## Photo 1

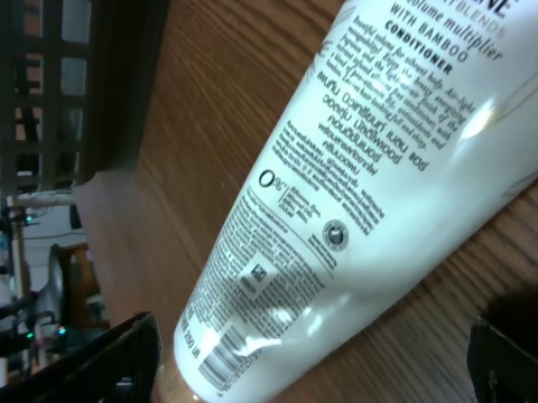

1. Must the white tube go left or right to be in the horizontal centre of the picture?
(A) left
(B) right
(A) left
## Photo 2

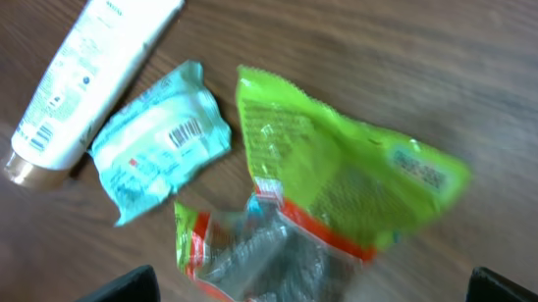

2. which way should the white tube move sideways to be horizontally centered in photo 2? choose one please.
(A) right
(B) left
(A) right
